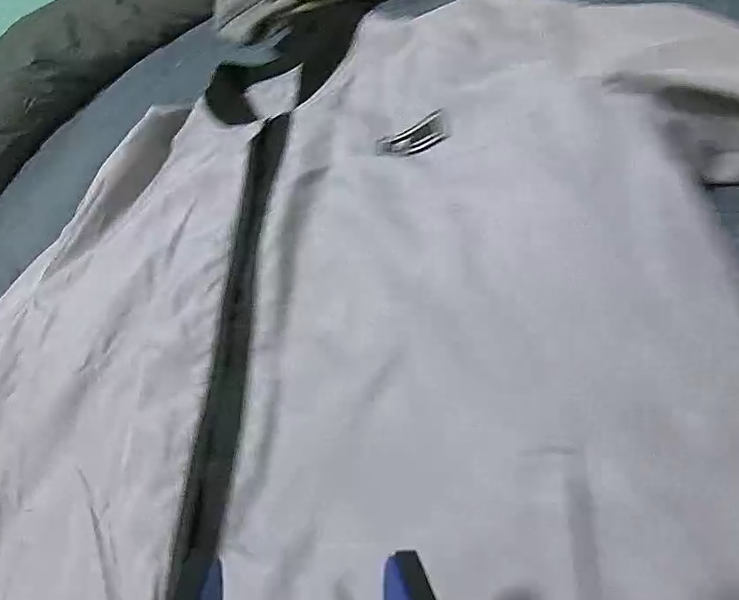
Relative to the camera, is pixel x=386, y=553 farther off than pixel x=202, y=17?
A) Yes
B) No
B
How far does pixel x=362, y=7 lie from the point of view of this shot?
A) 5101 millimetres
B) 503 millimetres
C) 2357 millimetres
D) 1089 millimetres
B
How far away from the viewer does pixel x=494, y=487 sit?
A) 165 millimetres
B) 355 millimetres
A
